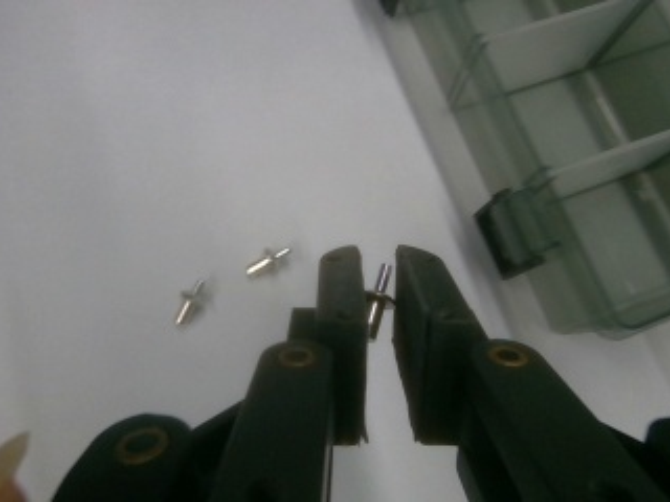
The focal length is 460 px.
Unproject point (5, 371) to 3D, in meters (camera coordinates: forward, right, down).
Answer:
(0.158, -0.115, 0.042)

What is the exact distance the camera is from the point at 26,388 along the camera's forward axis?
15.7cm

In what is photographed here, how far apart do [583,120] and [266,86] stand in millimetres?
128

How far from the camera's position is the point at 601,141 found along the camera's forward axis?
0.181 m

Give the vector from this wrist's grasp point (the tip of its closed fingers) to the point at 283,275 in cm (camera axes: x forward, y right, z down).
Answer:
(5.5, -2.8, 0.2)

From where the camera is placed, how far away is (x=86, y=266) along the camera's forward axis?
6.56 inches

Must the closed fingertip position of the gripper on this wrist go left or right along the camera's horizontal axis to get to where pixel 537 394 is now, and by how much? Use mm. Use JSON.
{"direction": "right", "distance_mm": 18}

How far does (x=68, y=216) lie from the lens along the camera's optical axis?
0.171 metres

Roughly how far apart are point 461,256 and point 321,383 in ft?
0.392

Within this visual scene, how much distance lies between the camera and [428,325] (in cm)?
7.3

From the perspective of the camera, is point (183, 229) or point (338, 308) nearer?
point (338, 308)

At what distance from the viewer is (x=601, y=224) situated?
0.172 metres

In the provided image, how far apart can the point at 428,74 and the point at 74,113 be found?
0.470 feet

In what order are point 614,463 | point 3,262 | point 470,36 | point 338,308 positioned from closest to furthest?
point 614,463 → point 338,308 → point 470,36 → point 3,262

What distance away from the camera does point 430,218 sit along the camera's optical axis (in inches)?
6.82

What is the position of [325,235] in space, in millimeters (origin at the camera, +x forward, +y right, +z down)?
(171, -4, -6)

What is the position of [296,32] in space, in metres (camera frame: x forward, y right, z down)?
(0.190, -0.016, -0.092)

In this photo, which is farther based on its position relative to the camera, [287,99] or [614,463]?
[287,99]

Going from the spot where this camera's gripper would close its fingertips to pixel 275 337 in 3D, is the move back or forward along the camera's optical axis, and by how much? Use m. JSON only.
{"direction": "forward", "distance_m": 0.050}

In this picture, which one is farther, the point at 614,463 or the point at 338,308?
the point at 338,308

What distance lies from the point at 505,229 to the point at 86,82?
0.171 meters

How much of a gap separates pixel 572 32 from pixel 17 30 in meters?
0.217

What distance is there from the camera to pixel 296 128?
0.180 meters

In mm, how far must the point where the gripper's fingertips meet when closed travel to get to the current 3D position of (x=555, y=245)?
61

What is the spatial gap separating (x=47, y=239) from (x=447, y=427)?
0.160 m

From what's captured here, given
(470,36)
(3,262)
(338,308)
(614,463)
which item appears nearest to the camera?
(614,463)

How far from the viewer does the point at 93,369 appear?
0.159 m
